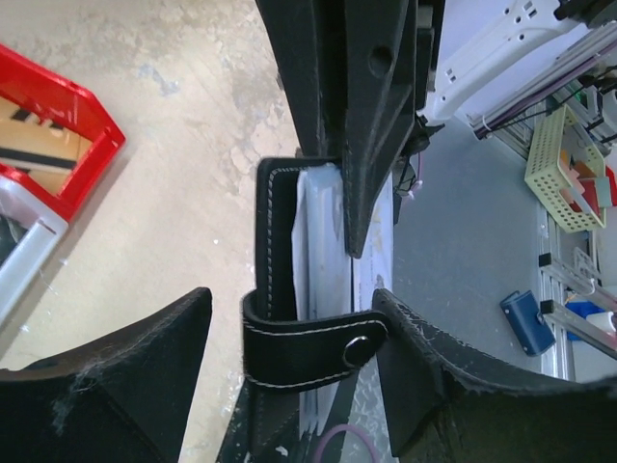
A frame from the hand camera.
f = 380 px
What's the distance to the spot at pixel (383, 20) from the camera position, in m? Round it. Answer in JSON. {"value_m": 0.12}
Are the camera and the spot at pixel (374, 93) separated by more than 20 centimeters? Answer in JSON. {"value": false}
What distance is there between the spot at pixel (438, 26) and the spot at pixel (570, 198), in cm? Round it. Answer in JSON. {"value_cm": 89}
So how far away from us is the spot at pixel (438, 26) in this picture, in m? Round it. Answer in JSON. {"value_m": 0.15}
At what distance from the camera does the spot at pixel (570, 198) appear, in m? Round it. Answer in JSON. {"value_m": 0.86}
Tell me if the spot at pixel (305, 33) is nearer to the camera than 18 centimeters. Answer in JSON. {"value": true}
